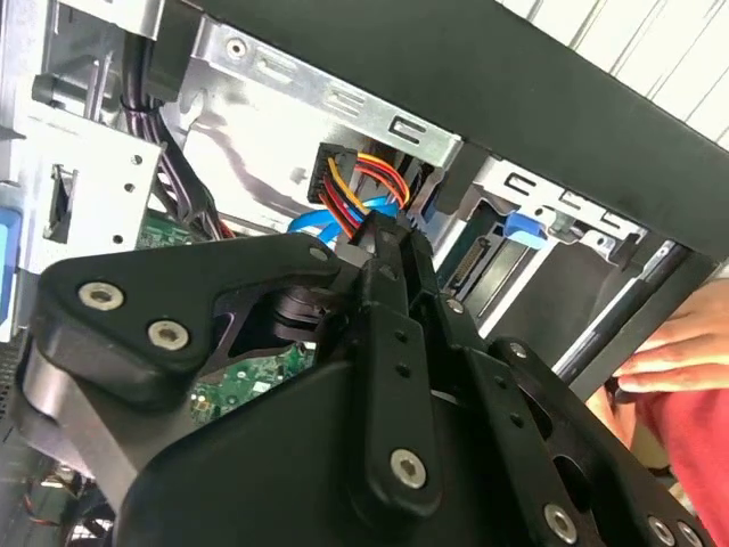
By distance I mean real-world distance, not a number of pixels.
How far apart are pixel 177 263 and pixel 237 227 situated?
25.9 centimetres

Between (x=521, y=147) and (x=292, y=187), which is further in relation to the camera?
(x=292, y=187)

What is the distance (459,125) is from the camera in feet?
0.460

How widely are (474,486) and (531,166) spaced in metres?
0.112

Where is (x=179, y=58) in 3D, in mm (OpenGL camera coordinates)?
(-50, 58, -122)

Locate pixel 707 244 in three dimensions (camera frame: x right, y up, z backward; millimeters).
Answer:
(140, 11, -181)

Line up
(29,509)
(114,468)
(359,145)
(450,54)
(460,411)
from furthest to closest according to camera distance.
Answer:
(29,509)
(359,145)
(450,54)
(460,411)
(114,468)

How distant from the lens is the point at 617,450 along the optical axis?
0.307ft

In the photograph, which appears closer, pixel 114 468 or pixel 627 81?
pixel 114 468

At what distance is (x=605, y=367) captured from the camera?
0.702ft

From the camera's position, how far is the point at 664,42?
312mm

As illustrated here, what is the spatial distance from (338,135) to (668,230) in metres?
0.206

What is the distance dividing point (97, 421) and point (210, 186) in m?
0.274

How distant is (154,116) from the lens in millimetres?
162

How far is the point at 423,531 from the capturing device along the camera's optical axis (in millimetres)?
62

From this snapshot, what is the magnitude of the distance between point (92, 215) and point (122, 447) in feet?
0.366

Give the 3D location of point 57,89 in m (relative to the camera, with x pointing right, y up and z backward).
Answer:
(-0.092, 0.055, -0.135)

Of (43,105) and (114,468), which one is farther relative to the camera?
(43,105)

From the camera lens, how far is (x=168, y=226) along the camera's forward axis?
30.9 cm

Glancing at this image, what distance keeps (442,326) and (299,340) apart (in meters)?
0.036

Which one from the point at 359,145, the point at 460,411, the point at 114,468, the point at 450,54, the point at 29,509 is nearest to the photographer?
the point at 114,468

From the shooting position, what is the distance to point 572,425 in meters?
0.098

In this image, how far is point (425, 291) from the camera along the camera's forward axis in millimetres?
131
